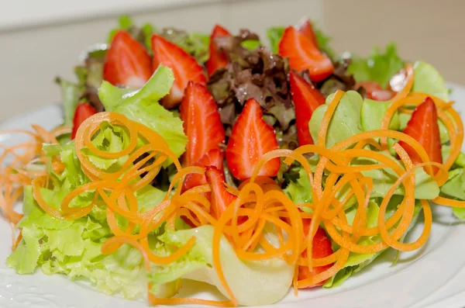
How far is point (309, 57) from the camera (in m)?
0.42
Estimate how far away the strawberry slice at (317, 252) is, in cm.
35.4
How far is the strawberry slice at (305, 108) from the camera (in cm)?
38.9
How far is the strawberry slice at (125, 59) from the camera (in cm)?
44.0
